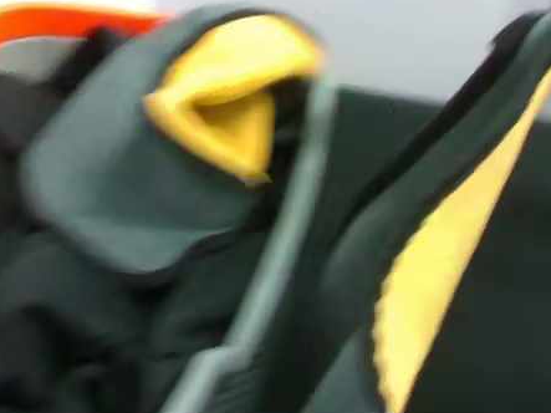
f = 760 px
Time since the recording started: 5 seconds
Prompt: Which one is closer to the lens, the spot at pixel x=511, y=264 or the spot at pixel x=105, y=270, in this image?
Response: The spot at pixel x=105, y=270

Prompt: Along the viewing direction, how far away is the grey cloth at pixel x=105, y=183?
Response: 43.4 cm

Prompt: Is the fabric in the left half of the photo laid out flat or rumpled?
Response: Rumpled and folded over

Prompt: i need the depth for the spot at pixel x=300, y=3
Response: 84.3 cm

Prompt: For the log: distance between the grey cloth at pixel x=105, y=183 and the spot at pixel x=83, y=126?
Response: 4.0 cm

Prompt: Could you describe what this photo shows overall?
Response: It is a blurry close-up of dark fabric with grey and bright yellow parts. The material is bunched and folded on the left, and a yellow strip slants along the right. A bit of orange shows in the top left corner against a pale background.

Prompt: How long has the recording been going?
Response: 5 seconds

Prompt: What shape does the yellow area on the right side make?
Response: A long, narrow, slanting strip

